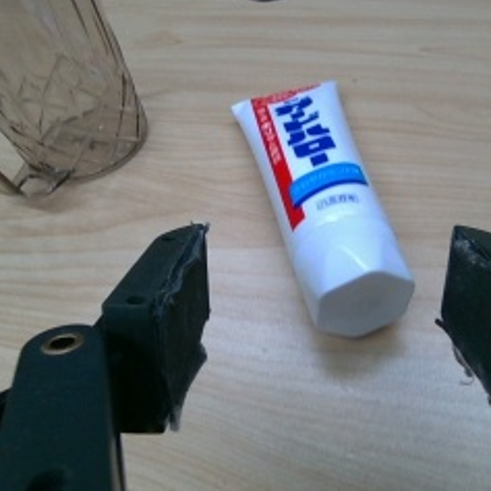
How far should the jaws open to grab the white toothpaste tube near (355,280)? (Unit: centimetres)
That'd be about 3.7 centimetres.

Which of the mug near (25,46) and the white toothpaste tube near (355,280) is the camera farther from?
I think the mug.

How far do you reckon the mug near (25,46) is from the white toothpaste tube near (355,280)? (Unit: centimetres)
I get 16.5 centimetres.

